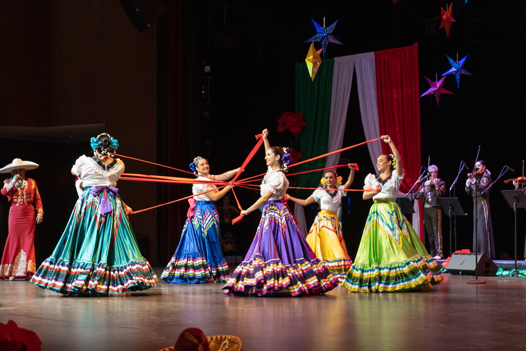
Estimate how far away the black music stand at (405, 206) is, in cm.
938.3
